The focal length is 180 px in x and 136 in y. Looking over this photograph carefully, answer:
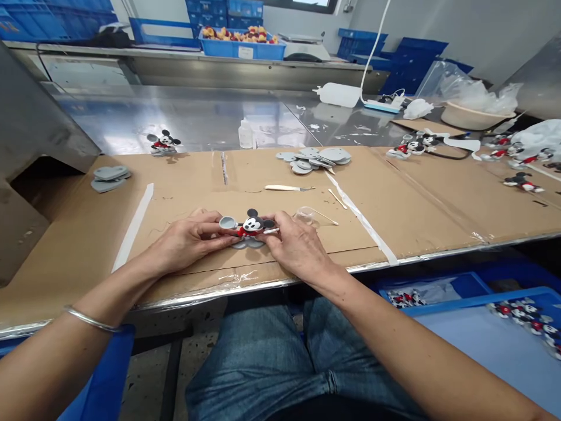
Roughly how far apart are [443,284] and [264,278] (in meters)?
0.88

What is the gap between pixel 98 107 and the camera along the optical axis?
92.6 centimetres

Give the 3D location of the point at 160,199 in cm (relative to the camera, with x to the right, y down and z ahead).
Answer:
(-22.2, -2.7, 32.9)

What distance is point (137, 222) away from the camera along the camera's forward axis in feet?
0.95

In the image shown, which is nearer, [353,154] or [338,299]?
[338,299]

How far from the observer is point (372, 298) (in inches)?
7.95

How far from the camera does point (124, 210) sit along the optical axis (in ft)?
1.00

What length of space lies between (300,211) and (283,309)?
0.32 meters

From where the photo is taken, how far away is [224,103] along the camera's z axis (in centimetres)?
108.8

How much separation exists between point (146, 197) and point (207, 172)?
0.444 feet

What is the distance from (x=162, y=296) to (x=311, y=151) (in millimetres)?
491

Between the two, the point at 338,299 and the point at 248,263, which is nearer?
the point at 338,299

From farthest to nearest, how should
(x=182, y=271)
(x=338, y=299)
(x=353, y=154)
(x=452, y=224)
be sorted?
(x=353, y=154), (x=452, y=224), (x=182, y=271), (x=338, y=299)

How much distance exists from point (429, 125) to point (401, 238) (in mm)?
737

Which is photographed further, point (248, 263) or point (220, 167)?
point (220, 167)

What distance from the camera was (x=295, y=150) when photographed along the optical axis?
49.0 centimetres

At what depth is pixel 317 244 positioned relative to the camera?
222mm

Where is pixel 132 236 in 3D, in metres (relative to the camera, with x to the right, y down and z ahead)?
(-0.227, 0.053, 0.272)

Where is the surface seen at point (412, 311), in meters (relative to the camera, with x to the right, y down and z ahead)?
(0.367, 0.371, 0.519)

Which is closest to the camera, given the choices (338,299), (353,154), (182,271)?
(338,299)

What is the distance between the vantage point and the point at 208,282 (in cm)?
23.8

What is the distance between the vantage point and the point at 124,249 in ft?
0.85

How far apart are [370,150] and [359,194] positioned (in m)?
0.27
